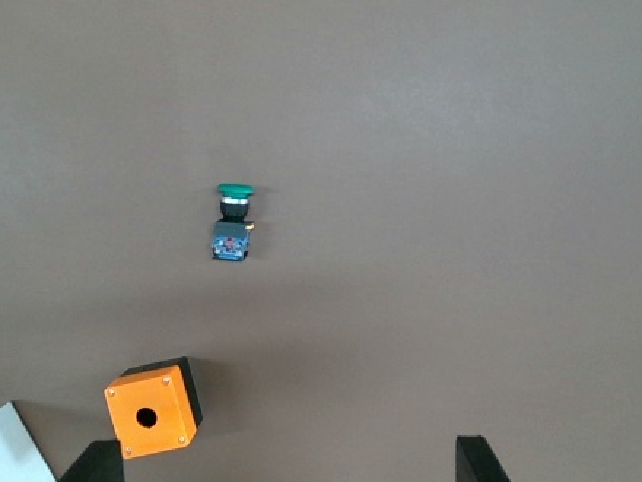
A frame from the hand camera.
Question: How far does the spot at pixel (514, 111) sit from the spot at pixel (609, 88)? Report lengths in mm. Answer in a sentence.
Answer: Taking depth into account, the spot at pixel (609, 88) and the spot at pixel (514, 111) are 101 millimeters apart.

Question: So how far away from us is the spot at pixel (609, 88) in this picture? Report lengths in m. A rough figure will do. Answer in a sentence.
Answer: The estimated depth of the spot at pixel (609, 88) from the camera is 0.58 meters.

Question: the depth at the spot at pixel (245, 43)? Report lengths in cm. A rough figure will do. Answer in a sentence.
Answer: The range from the camera to the spot at pixel (245, 43) is 59 centimeters.

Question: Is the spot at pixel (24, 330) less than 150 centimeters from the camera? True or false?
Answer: True.

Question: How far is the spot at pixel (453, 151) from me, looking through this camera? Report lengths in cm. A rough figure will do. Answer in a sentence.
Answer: Looking through the camera, the spot at pixel (453, 151) is about 60 centimeters away.

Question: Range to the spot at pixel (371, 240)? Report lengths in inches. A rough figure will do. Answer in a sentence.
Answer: From where the picture was taken, the spot at pixel (371, 240) is about 24 inches away.

